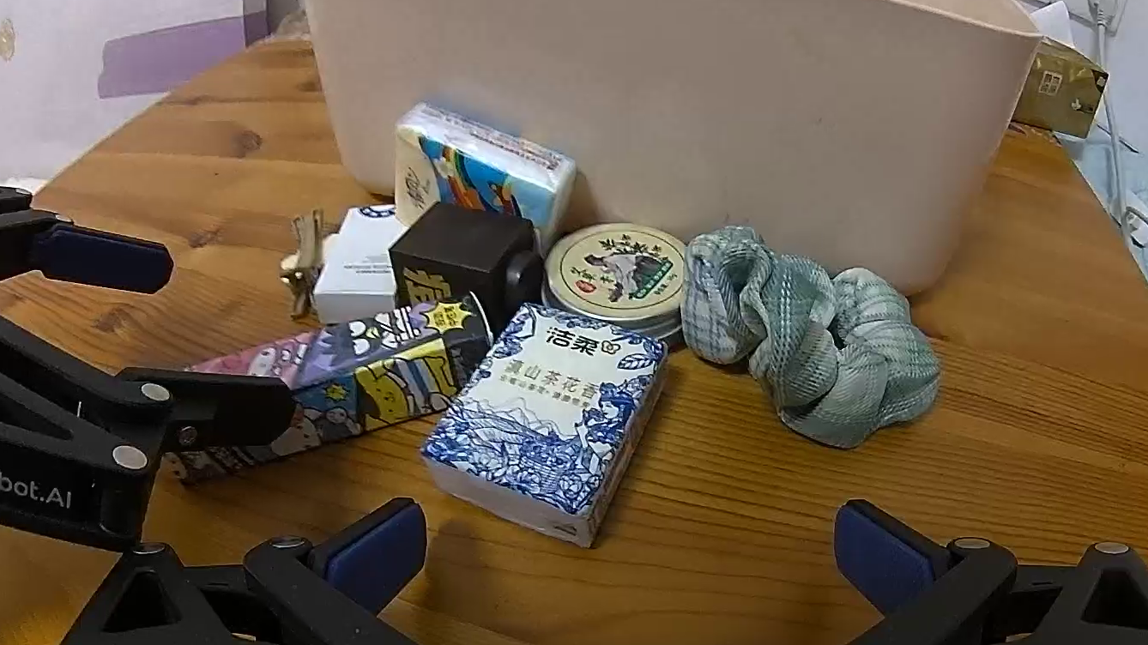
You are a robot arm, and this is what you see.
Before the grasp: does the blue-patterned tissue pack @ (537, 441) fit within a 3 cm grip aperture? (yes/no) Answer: no
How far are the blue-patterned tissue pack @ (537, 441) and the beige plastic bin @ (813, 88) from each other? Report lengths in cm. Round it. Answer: approx 13 cm
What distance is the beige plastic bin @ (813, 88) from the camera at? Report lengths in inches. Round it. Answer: The beige plastic bin @ (813, 88) sits about 7 in away.
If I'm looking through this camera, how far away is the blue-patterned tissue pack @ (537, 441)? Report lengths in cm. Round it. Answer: About 16 cm.
